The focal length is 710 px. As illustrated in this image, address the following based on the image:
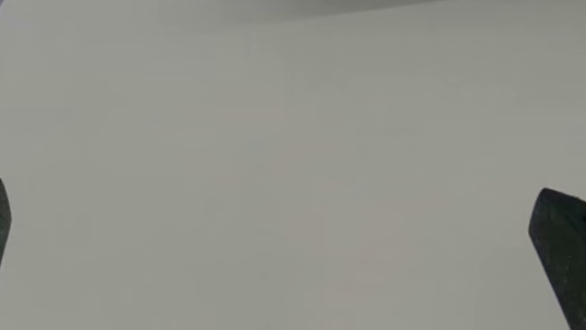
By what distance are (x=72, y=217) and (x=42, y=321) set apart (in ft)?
0.211

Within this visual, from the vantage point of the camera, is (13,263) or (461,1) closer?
(13,263)

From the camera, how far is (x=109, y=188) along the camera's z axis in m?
0.346

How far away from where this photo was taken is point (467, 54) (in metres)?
0.403

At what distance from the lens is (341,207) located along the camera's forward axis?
1.037 feet

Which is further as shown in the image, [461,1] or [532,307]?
[461,1]

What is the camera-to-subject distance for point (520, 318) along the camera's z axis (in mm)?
259

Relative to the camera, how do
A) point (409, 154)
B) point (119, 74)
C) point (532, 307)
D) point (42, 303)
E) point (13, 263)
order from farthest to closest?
point (119, 74) > point (409, 154) > point (13, 263) > point (42, 303) > point (532, 307)

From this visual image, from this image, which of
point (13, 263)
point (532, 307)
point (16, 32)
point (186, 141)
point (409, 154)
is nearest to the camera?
point (532, 307)

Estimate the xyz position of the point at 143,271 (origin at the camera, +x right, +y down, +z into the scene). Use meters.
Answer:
(-0.065, 0.046, 0.297)

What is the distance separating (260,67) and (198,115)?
0.054m

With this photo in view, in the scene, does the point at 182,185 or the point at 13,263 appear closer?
the point at 13,263

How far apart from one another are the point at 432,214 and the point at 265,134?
0.101m

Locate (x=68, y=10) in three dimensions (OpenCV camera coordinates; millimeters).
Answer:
(-168, -115, 519)

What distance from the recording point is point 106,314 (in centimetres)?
28.0

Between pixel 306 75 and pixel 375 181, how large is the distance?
10.2 centimetres

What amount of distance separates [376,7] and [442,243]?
0.210 metres

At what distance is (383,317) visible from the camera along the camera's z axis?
0.869 ft

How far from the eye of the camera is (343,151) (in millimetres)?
347

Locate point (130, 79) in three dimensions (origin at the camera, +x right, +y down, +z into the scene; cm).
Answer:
(-9.9, -5.2, 42.7)

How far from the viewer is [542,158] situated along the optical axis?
326 millimetres

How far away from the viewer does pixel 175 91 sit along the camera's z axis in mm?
411

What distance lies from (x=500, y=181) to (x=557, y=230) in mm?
206
